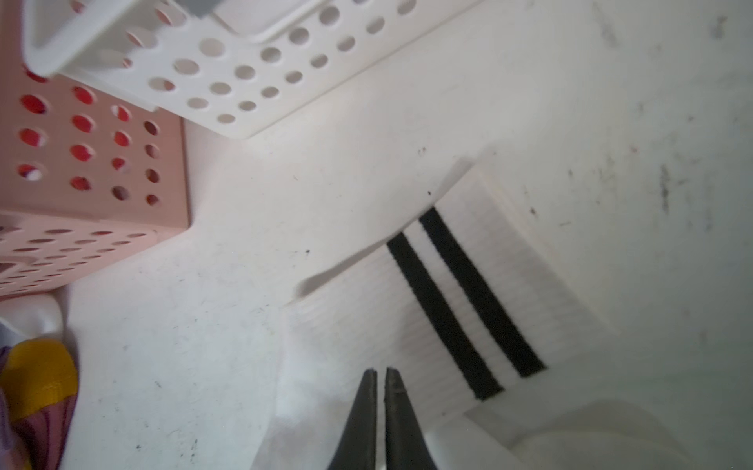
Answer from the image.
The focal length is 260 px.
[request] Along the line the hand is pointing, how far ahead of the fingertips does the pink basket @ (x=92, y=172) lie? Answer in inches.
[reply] 2.4 inches or so.
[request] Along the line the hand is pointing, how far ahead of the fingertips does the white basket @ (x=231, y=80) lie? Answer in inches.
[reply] 2.8 inches or so.
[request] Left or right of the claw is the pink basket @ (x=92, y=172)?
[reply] It's left for the pink basket @ (x=92, y=172).
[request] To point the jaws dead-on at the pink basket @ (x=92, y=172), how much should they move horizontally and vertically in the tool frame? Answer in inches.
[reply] Shift 5.5 inches left and 2.2 inches up.
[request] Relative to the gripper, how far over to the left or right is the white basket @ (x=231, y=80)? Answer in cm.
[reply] Approximately 6.6 centimetres left.
